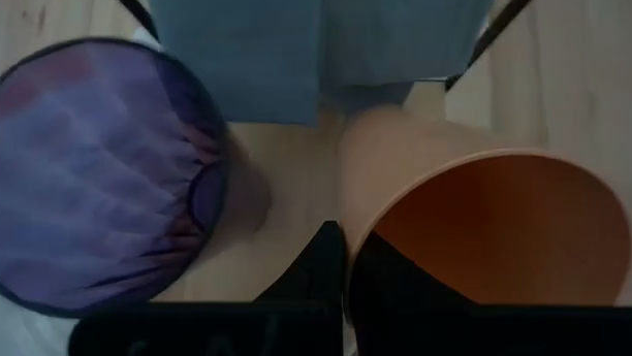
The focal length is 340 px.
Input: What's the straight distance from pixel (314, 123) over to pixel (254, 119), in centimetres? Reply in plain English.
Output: In the real scene, pixel (314, 123) and pixel (254, 119) are separated by 3.2 cm, point to point.
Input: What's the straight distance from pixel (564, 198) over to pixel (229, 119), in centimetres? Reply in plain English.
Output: In the real scene, pixel (564, 198) and pixel (229, 119) are separated by 15.0 cm, point to point.
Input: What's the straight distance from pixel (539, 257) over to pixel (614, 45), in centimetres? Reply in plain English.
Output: In the real scene, pixel (539, 257) and pixel (614, 45) are separated by 32.9 cm, point to point.
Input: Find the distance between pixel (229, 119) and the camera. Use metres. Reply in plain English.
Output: Relative to the camera, pixel (229, 119) sits at a depth of 0.179 m.
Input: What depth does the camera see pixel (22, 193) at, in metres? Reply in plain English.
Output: The depth of pixel (22, 193) is 0.114 m.
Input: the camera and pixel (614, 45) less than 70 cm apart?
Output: Yes.
